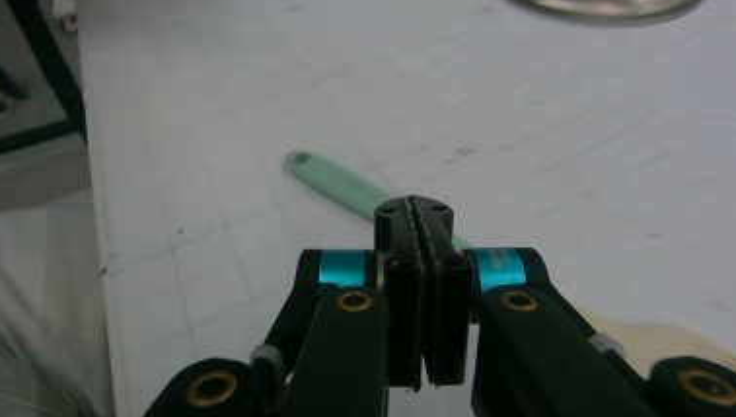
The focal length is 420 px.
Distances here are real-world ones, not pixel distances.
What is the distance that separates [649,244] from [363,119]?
138 millimetres

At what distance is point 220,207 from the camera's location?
0.185 meters

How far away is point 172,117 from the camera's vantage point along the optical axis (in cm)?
23.1

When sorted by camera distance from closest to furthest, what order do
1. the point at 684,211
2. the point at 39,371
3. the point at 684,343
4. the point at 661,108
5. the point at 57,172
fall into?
1. the point at 684,343
2. the point at 684,211
3. the point at 661,108
4. the point at 39,371
5. the point at 57,172

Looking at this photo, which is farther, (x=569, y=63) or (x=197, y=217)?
(x=569, y=63)

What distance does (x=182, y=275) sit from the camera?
0.537 feet

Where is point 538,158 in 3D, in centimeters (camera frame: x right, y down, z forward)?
(7.8, -2.3, 19.5)

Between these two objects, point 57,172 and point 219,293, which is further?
point 57,172

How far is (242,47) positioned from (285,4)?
0.208 feet

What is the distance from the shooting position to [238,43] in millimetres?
279

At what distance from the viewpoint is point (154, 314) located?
0.154 meters

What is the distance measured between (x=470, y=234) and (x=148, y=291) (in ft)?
0.415

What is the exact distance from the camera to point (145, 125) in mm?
228

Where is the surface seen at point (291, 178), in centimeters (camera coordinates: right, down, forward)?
(-3.5, -1.4, 19.5)

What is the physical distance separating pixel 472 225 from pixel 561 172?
0.052 meters

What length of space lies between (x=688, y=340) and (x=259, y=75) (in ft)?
0.784

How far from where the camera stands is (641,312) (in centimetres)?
14.5

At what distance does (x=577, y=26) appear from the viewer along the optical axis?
0.270 meters

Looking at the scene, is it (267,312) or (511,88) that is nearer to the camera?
(267,312)

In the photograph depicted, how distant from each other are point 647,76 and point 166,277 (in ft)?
0.856

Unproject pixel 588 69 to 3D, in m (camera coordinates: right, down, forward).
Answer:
(0.124, -0.078, 0.240)

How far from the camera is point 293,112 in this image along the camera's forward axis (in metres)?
0.228

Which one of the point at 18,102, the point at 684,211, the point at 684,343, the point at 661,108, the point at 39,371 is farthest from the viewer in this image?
the point at 18,102
